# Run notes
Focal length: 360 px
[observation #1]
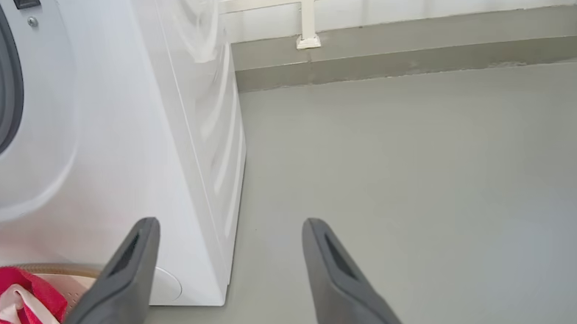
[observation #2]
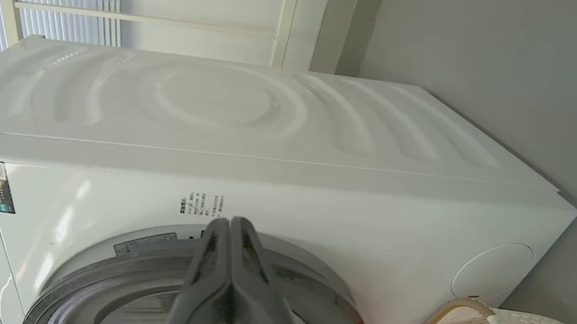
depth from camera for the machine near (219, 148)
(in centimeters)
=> 44.1
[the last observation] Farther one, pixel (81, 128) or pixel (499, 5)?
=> pixel (499, 5)
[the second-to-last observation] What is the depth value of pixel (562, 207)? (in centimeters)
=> 70.7
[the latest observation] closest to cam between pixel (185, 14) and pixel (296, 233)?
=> pixel (296, 233)
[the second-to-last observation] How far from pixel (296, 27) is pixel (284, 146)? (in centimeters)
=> 53.3
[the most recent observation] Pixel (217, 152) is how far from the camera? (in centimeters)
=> 42.9
